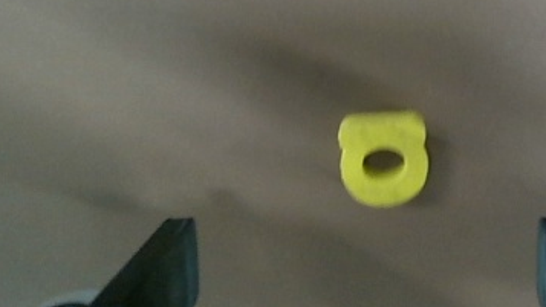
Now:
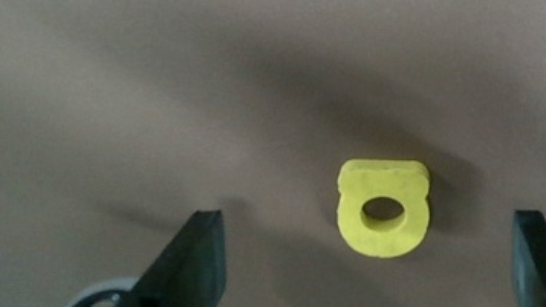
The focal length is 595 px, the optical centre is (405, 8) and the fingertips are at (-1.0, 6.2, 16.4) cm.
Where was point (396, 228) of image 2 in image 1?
[398, 177]
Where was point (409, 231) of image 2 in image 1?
[410, 178]
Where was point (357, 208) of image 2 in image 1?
[358, 161]
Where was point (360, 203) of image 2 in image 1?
[361, 157]
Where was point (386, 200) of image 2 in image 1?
[386, 152]
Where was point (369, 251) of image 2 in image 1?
[373, 201]
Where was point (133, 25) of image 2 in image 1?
[124, 6]
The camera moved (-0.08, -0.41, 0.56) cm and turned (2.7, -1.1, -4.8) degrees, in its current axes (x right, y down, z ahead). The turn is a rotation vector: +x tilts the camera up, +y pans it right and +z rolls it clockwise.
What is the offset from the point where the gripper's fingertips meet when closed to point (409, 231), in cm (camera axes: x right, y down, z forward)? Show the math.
In image 1: (410, 178)
Lens distortion: small
Corrected for the turn = (410, 178) rotated by (-2.7, 1.1, 4.8) degrees = (406, 209)
Disparity in y = 209 - 231 = -22 px
Pixels from centre = 209 - 8 = 201 px
Depth = (focal length * move down - pixels from centre * move ahead) / disparity = (595 * (-0.41) - 201 * 0.56) / (-22) = (-243.95 - 112.56) / (-22) = -356.51 / (-22) = 16.2 cm
Right of the camera = (x - centre x) * depth / focal length = (409 - 405) * 16.2 / 595 = 0.1 cm
Down from the camera = (y - centre y) * depth / focal length = (231 - 8) * 16.2 / 595 = 6.1 cm
Offset = (right, down, depth) - fingertips = (0.1, 6.1, 16.2) - (-1.0, 6.2, 16.4) = (1.1, -0.1, -0.2) cm
If I closed now, would that point be between the fingertips? yes
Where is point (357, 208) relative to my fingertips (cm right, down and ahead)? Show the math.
In image 1: (358, 161)
Lens distortion: small
Corrected for the turn = (358, 161) rotated by (-2.7, 1.1, 4.8) degrees = (355, 187)
Disparity in y = 187 - 208 = -21 px
Pixels from centre = 187 - 8 = 179 px
Depth = (focal length * move down - pixels from centre * move ahead) / disparity = (595 * (-0.41) - 179 * 0.56) / (-21) = (-243.95 - 100.24) / (-21) = -344.19 / (-21) = 16.4 cm
Right of the camera = (x - centre x) * depth / focal length = (357 - 405) * 16.4 / 595 = -1.3 cm
Down from the camera = (y - centre y) * depth / focal length = (208 - 8) * 16.4 / 595 = 5.5 cm
Offset = (right, down, depth) - fingertips = (-1.3, 5.5, 16.4) - (-1.0, 6.2, 16.4) = (-0.3, -0.7, 0.0) cm
If I closed now, would that point be between the fingertips? yes
